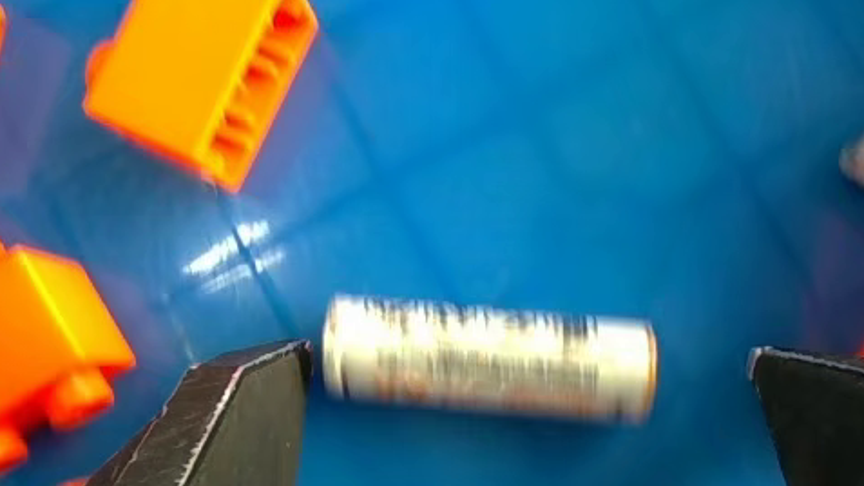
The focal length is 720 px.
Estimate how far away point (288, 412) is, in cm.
9.6
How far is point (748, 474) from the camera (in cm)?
10.5
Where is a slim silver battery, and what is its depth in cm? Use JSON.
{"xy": [488, 359], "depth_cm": 9.9}
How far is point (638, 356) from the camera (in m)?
0.10
